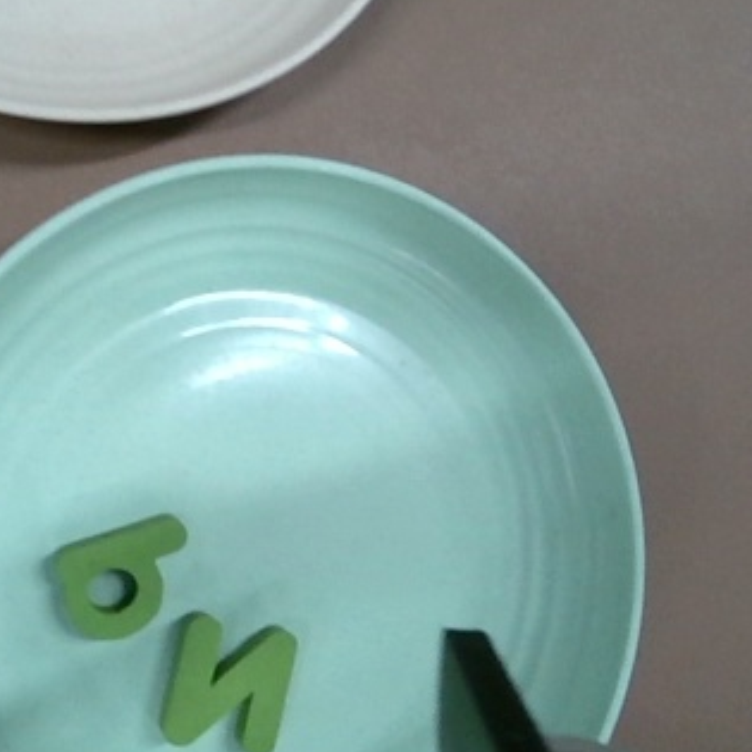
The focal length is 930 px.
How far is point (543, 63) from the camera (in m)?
0.283
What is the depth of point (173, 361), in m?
0.237
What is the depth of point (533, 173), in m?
0.278
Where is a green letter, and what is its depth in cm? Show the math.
Position in the image: (206, 686)
Edges: (173, 674), (285, 698)
Apparent size = √((285 - 173)² + (698 - 674)²) = 115 px
True size ≈ 2.8 cm
Depth = focal length · true size / apparent size = 930 · 2.8 / 115 = 22.6 cm
